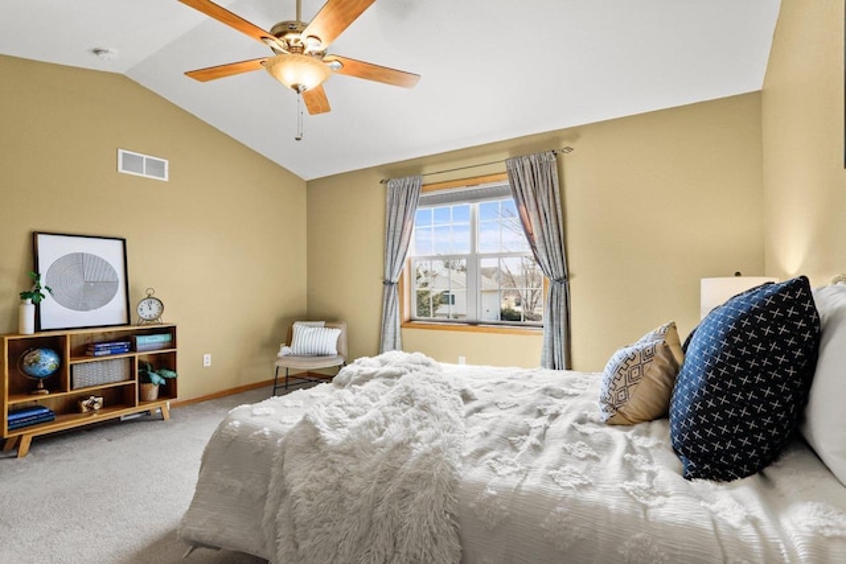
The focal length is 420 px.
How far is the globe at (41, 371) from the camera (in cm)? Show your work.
Edges: (40, 347), (40, 393)
Actual size ≈ 32.5 cm
Apparent size = 393 - 347 = 46 px
Distance = focal length * actual size / apparent size = 420 * 32.5 / 46 = 296.7 cm
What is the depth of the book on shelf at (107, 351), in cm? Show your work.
Edges: (85, 352), (129, 348)
Actual size ≈ 34.2 cm
Apparent size = sqrt((129 - 85)^2 + (352 - 348)^2) = 44 px
Distance = focal length * actual size / apparent size = 420 * 34.2 / 44 = 326.5 cm
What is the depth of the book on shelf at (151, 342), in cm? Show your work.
Edges: (133, 343), (173, 340)
Actual size ≈ 33.6 cm
Apparent size = sqrt((173 - 133)^2 + (343 - 340)^2) = 40 px
Distance = focal length * actual size / apparent size = 420 * 33.6 / 40 = 352.8 cm
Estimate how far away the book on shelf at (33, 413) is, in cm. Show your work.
Edges: (7, 417), (52, 410)
Actual size ≈ 31.1 cm
Apparent size = sqrt((52 - 7)^2 + (417 - 410)^2) = 46 px
Distance = focal length * actual size / apparent size = 420 * 31.1 / 46 = 284.0 cm
